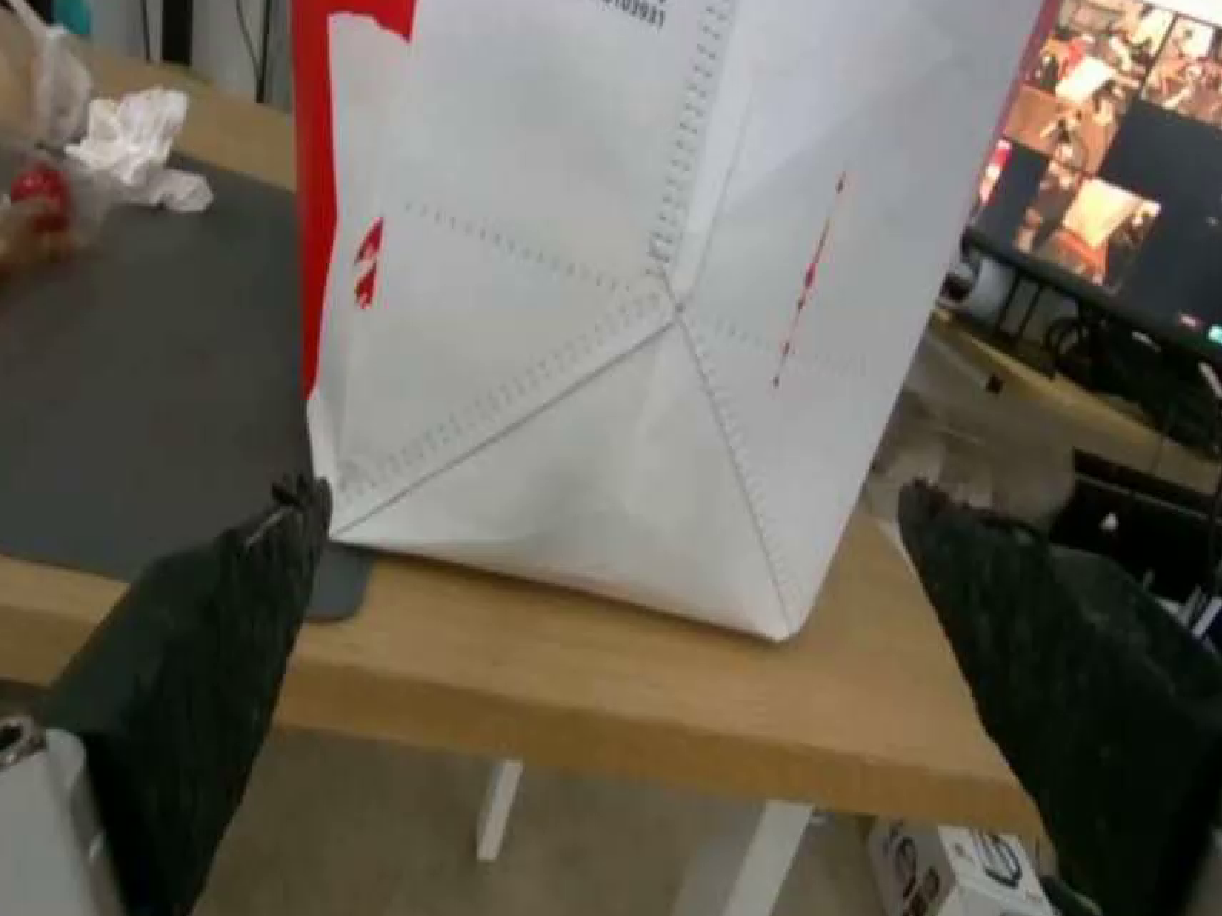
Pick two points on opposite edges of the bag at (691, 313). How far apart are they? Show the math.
Physical span ≈ 23.1 cm
Edges: (305, 313), (926, 313)
Span in the image = 926 − 305 = 621 px
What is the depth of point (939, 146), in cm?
23.2
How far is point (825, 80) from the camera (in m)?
0.221
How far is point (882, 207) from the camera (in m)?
0.235
